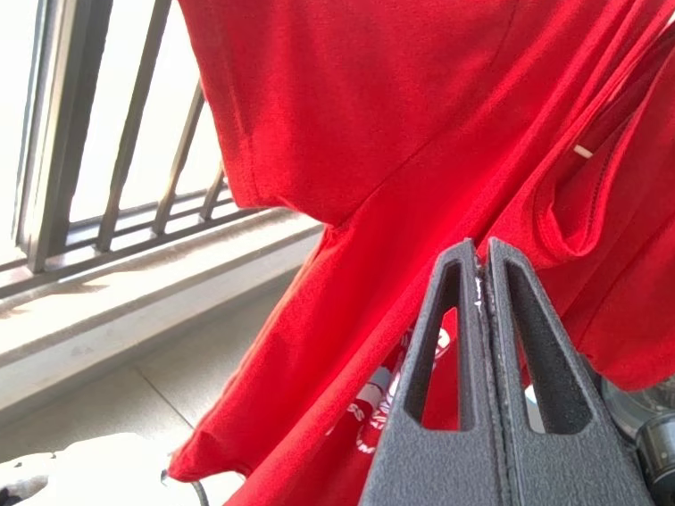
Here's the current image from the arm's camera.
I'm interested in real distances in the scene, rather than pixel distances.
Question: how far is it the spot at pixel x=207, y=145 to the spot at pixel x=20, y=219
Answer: about 13.8 inches

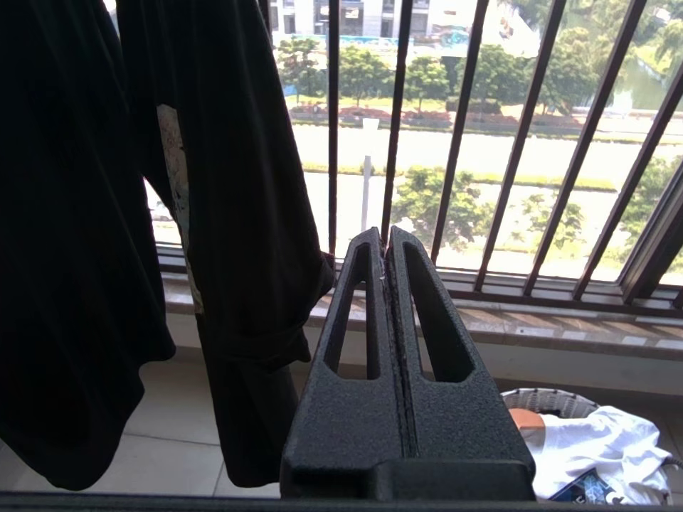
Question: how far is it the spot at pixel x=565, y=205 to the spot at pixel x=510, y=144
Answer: about 7.6 inches

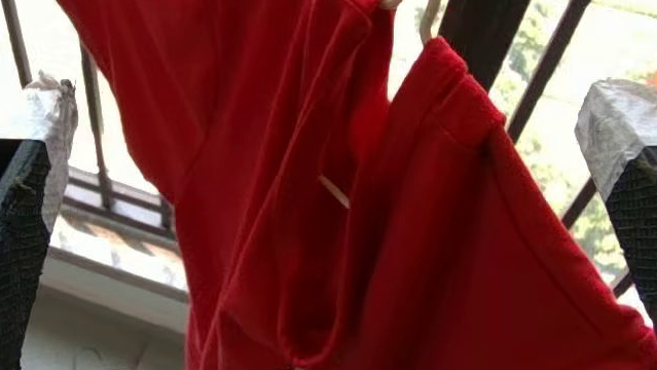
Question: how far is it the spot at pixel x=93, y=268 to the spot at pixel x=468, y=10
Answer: about 33.9 inches

